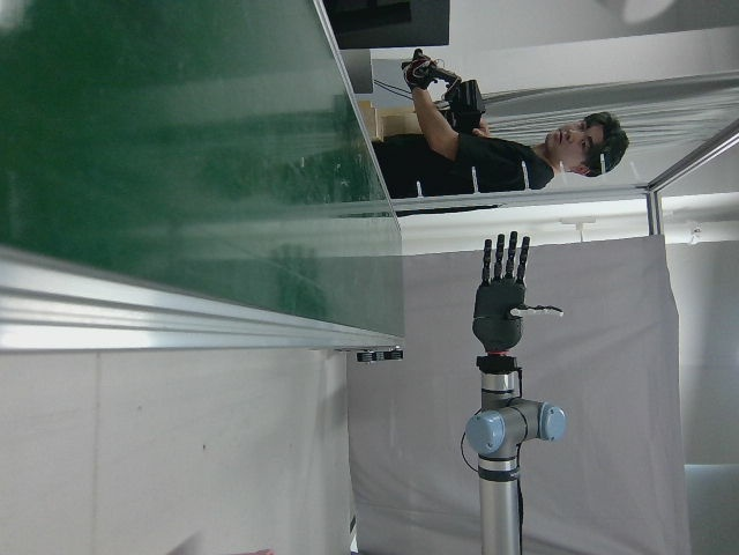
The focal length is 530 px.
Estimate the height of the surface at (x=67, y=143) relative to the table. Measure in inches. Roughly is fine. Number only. 0
